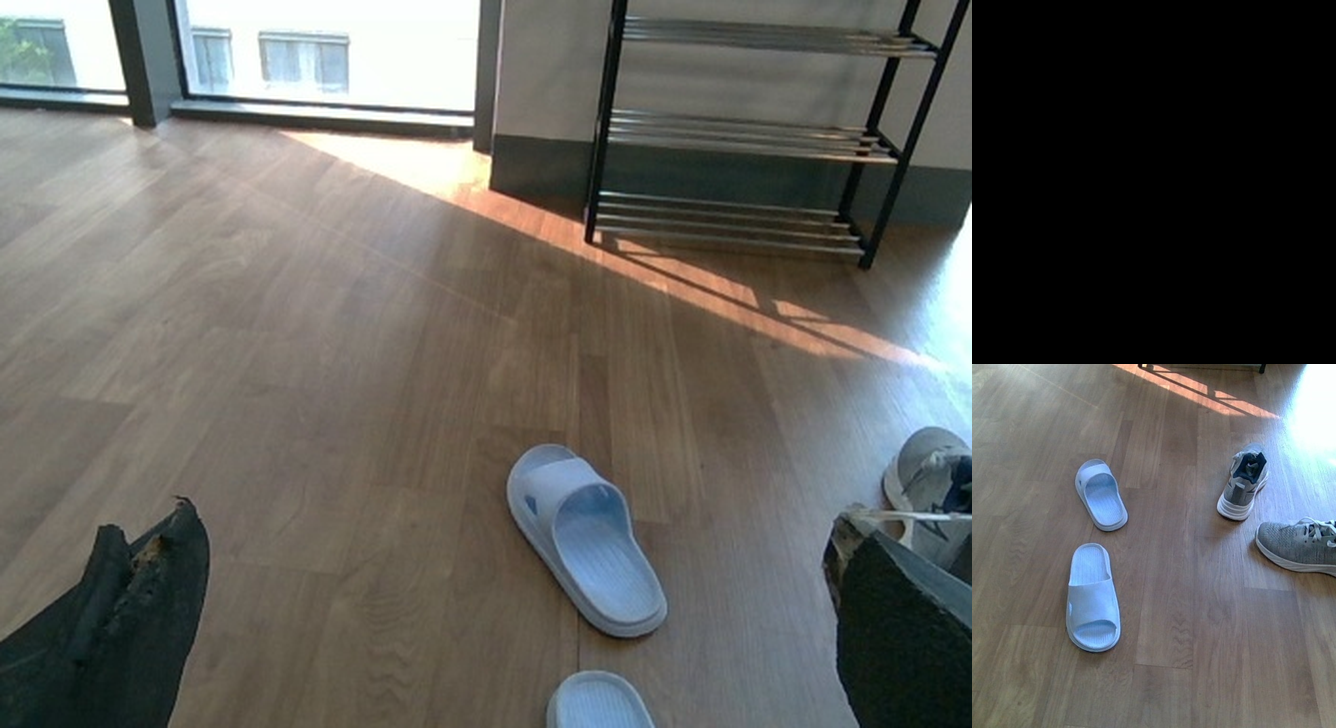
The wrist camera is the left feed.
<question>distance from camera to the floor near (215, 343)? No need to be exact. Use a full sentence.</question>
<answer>The floor near (215, 343) appears at a camera distance of 104 cm.</answer>
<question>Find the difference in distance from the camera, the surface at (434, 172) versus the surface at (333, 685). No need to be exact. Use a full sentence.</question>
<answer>The offset in depth of the surface at (434, 172) relative to the surface at (333, 685) is 98 cm.</answer>
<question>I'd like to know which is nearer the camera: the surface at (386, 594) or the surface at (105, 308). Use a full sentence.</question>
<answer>Of the surface at (386, 594) and the surface at (105, 308), the lower depth value goes to the surface at (386, 594).</answer>
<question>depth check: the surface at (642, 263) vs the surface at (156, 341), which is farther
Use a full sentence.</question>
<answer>Seen from the camera, of the surface at (642, 263) and the surface at (156, 341) the further one is the surface at (642, 263).</answer>
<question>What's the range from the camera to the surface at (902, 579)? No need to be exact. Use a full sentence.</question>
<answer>In this image, the depth of the surface at (902, 579) is roughly 9 cm.</answer>
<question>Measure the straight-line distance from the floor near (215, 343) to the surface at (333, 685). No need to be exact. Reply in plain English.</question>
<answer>Straight-line distance, the floor near (215, 343) to the surface at (333, 685): 56 cm.</answer>
